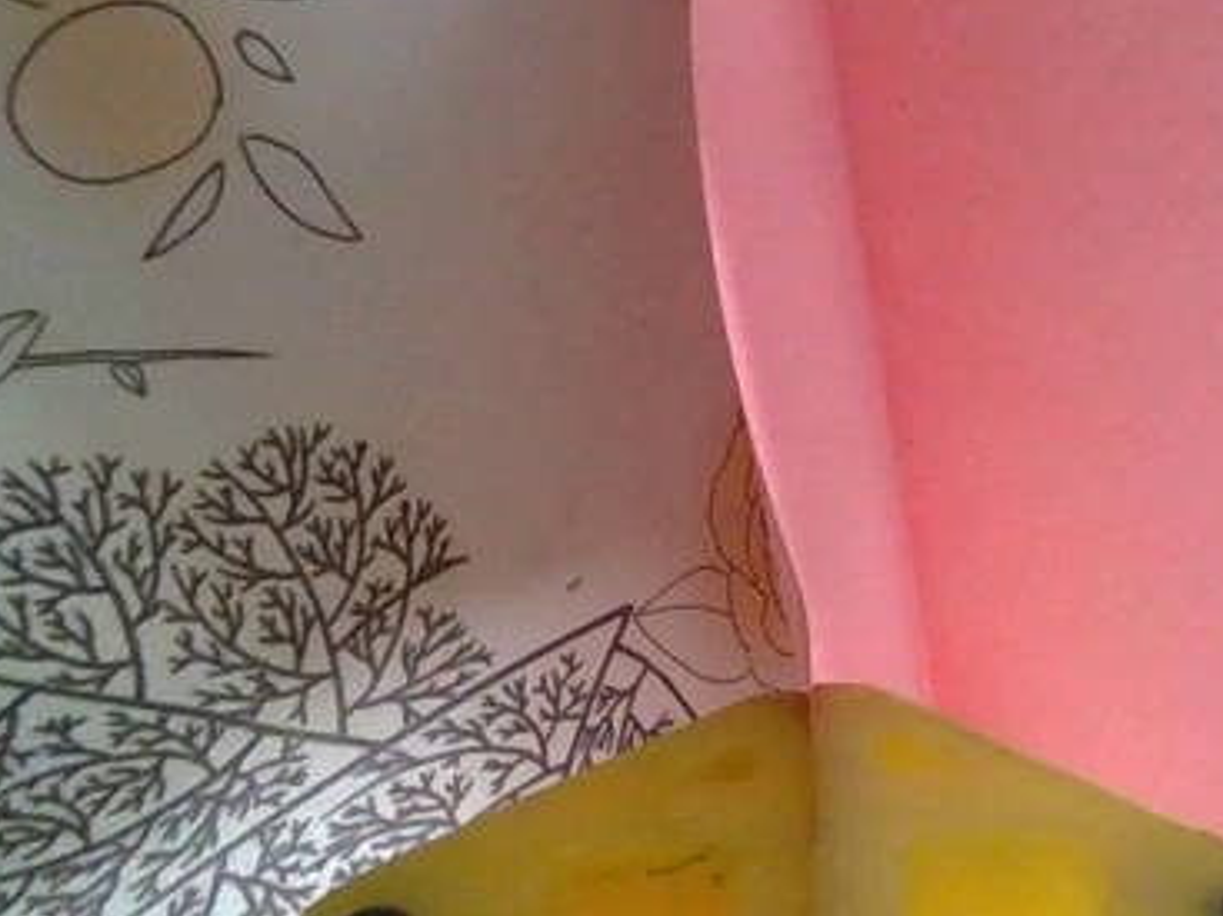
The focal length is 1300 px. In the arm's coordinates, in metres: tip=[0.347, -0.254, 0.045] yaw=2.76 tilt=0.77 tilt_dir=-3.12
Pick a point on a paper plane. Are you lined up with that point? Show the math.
Paper plane: pixel (1214, 218)
Going straight down, the gripper lands at: (609, 635)
Offset right in the picture ≈ 0.043 m
Offset up in the picture ≈ 0.036 m
Picture right, in the arm's axes = (cos(yaw), sin(yaw)) = (cos(2.76), sin(2.76)) = (-0.928, 0.372)
Picture up, in the arm's axes = (-sin(yaw), cos(yaw)) = (-0.372, -0.928)
Move = offset right × picture right + offset up × picture up = 0.043 × (-0.928, 0.372) + 0.036 × (-0.372, -0.928) = (-0.053, -0.017) m
Goal = tip + move = (0.347, -0.254) + (-0.053, -0.017) = (0.294, -0.271) m
Distance to move = √((-0.053)² + (-0.017)²) = 0.056 m
Lined up (within 0.02 m)? 0.056 ≥ 0.02, so no
